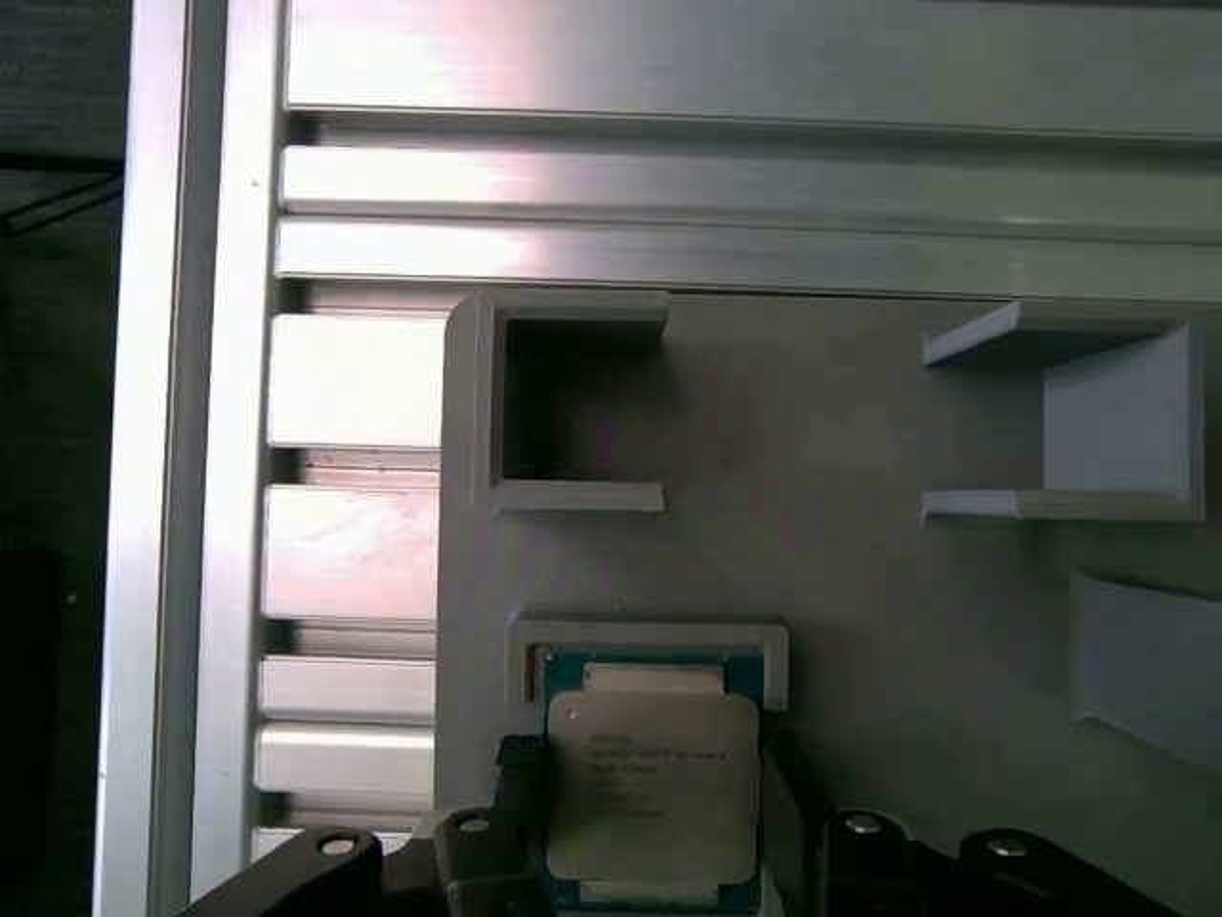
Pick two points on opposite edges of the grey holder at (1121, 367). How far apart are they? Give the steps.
True size ≈ 3.8 cm
Edges: (1063, 302), (1063, 518)
Size in the image = 518 − 302 = 216 px
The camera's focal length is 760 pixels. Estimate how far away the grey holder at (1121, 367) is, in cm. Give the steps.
Distance = focal length × true size ÷ size in the image = 760 × 3.8 ÷ 216 = 13.4 cm
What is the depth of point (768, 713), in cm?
16.0
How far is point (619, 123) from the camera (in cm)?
17.8
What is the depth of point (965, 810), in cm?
16.7
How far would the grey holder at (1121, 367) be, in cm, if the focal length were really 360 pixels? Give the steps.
Distance = focal length × true size ÷ size in the image = 360 × 3.8 ÷ 216 = 6.3 cm
